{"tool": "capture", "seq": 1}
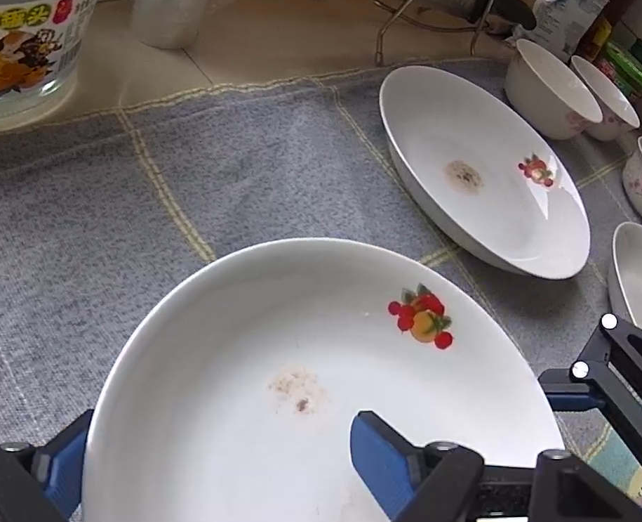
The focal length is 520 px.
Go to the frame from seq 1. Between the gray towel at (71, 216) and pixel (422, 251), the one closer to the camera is the gray towel at (71, 216).
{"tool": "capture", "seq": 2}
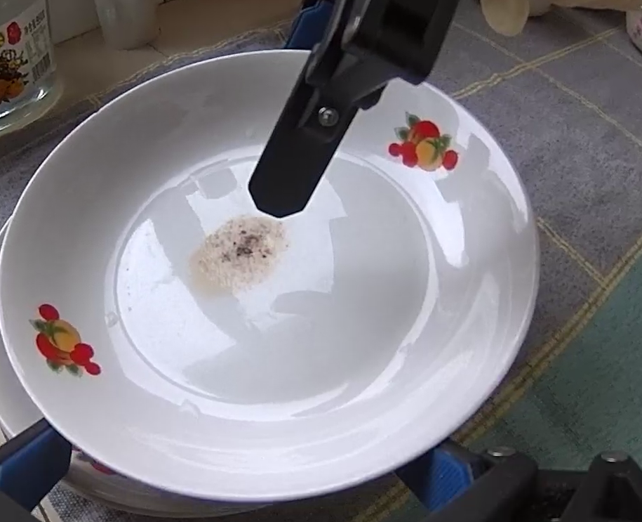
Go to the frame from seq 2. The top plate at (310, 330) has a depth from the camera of 17 cm.
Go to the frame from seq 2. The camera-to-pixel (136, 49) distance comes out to 38 cm.
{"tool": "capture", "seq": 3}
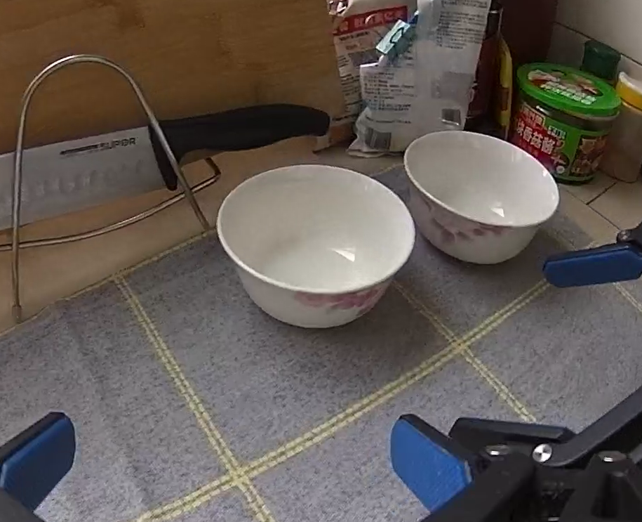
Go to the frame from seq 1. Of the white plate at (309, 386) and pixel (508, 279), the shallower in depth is the white plate at (309, 386).
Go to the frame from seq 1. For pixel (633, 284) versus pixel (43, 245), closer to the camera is pixel (43, 245).
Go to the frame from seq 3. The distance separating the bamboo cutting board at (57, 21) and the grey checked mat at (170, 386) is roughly 23 cm.
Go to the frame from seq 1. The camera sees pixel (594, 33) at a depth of 62 cm.
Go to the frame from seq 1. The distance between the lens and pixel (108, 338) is 19 cm.
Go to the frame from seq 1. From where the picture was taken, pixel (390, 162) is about 34 cm away.
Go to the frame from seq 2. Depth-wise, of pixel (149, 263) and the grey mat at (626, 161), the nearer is pixel (149, 263).
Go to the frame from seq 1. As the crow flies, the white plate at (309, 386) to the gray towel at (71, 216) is 13 cm.
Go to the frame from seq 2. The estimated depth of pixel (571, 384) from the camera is 21 cm.
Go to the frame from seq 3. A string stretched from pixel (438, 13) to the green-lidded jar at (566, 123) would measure 14 cm.
